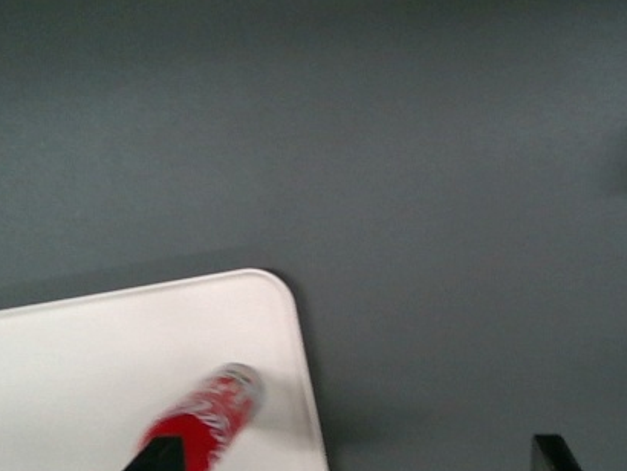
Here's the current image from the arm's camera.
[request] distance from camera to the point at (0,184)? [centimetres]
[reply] Close to 53.4 cm.
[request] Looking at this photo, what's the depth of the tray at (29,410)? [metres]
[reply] It's roughly 0.545 m from the lens.
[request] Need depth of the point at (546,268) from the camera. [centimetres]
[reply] Depth: 45.0 cm.
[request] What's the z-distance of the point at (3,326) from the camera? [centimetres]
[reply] Depth: 54.3 cm.
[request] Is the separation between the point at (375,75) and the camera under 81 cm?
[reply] Yes
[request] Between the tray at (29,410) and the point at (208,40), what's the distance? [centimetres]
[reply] 35.5 cm or so.
